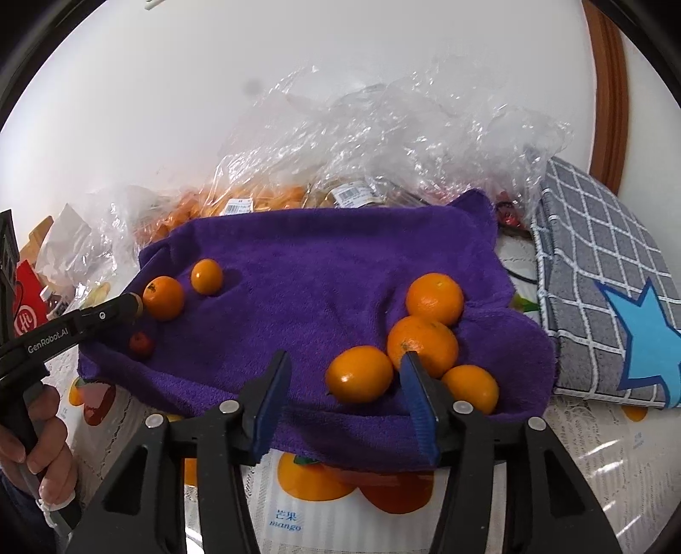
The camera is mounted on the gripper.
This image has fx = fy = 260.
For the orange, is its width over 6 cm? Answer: No
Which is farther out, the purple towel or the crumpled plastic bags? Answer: crumpled plastic bags
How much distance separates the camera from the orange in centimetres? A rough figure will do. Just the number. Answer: 13
